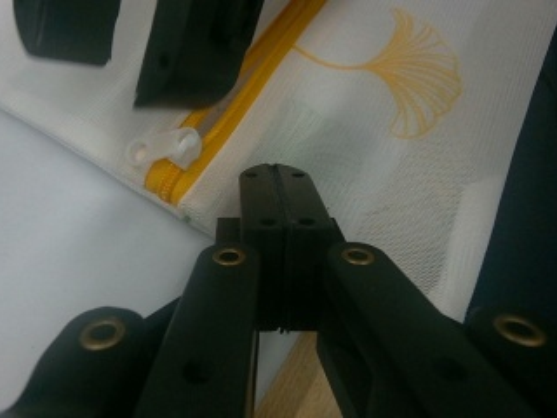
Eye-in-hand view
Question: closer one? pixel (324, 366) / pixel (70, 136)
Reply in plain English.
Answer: Of pixel (324, 366) and pixel (70, 136), the lower depth value goes to pixel (324, 366).

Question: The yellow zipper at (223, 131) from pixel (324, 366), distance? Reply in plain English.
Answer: The vector from the yellow zipper at (223, 131) to pixel (324, 366) has a length of 7.6 centimeters.

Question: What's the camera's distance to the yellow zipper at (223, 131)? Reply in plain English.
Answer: Along the camera's viewing axis, the yellow zipper at (223, 131) is 12.1 centimeters out.

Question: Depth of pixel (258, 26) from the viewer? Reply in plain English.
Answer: The estimated depth of pixel (258, 26) from the camera is 13.8 centimeters.

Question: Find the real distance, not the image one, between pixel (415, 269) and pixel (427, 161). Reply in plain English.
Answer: Between pixel (415, 269) and pixel (427, 161), the distance is 3.7 centimeters.

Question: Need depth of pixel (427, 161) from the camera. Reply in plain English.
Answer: From where the picture was taken, pixel (427, 161) is about 12.6 centimeters away.

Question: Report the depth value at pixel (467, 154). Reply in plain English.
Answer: The camera's distance to pixel (467, 154) comes out to 12.8 centimeters.

